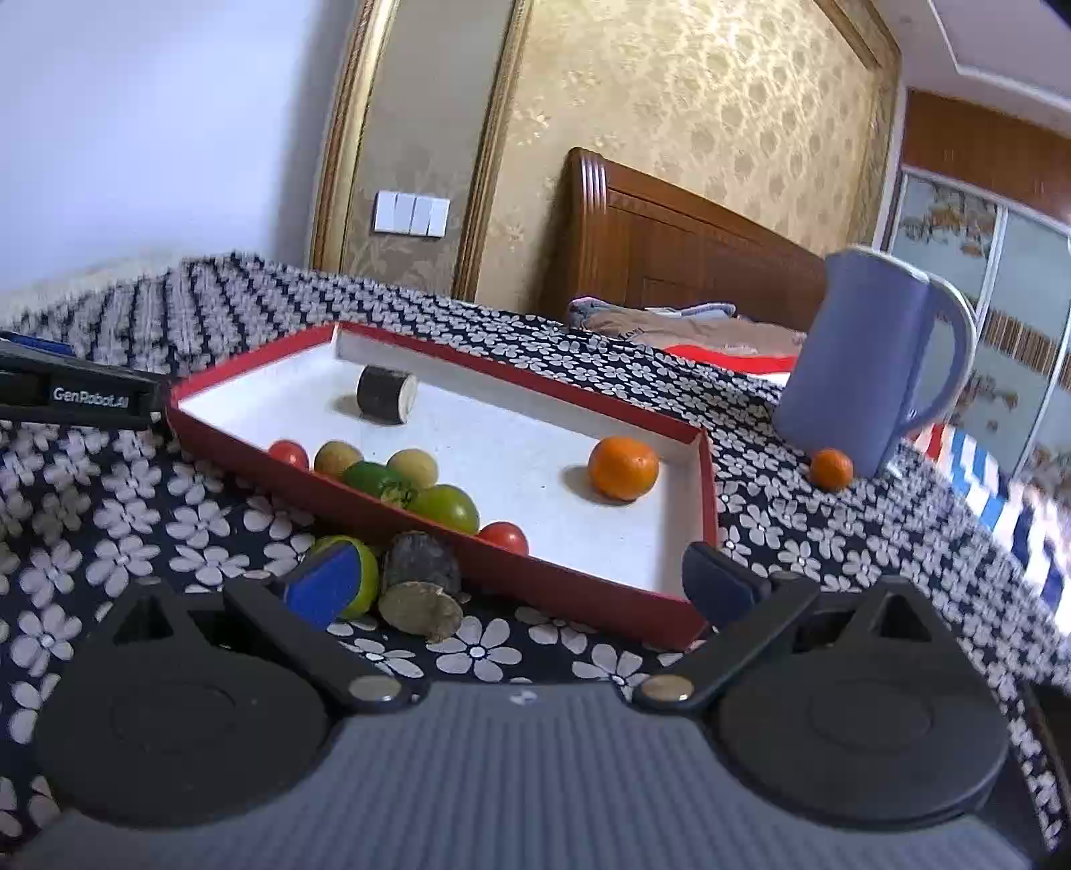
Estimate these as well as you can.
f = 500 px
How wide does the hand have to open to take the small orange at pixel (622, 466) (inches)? Roughly 1.7 inches.
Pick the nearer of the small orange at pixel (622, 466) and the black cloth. The black cloth.
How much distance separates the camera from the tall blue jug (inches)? Roughly 17.3 inches.
